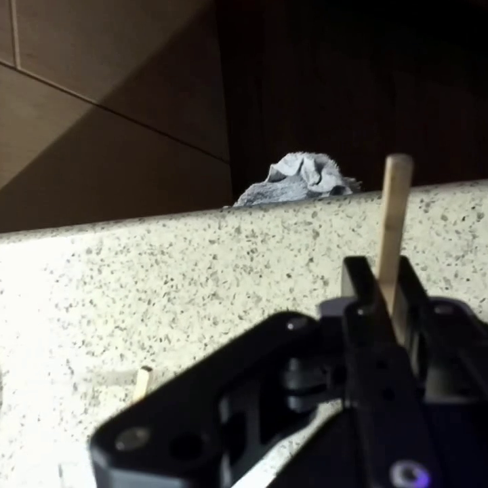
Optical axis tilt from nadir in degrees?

19°

